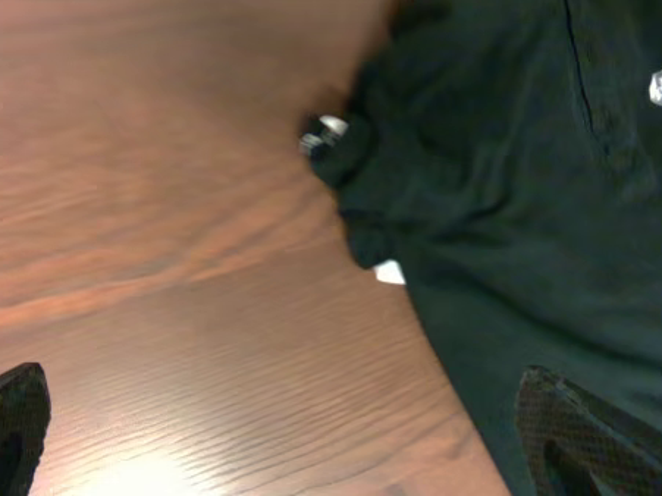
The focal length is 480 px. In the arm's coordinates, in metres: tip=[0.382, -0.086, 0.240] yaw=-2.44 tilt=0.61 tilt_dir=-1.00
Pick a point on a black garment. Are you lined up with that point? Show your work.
Black garment: pixel (551, 194)
Spot straight below the gripper: (247, 340)
Offset right in the picture ≈ 0.230 m
Offset up in the picture ≈ 0.112 m
Picture right, in the arm's axes = (cos(yaw), sin(yaw)) = (cos(-2.44), sin(-2.44)) = (-0.764, -0.645)
Picture up, in the arm's axes = (-sin(yaw), cos(yaw)) = (0.645, -0.764)
Move = offset right × picture right + offset up × picture up = 0.230 × (-0.764, -0.645) + 0.112 × (0.645, -0.764) = (-0.103, -0.234) m
Target = tip + move = (0.382, -0.086) + (-0.103, -0.234) = (0.279, -0.320) m
Distance to move = √((-0.103)² + (-0.234)²) = 0.256 m
Lined up (within 0.02 m)? 0.256 ≥ 0.02, so no
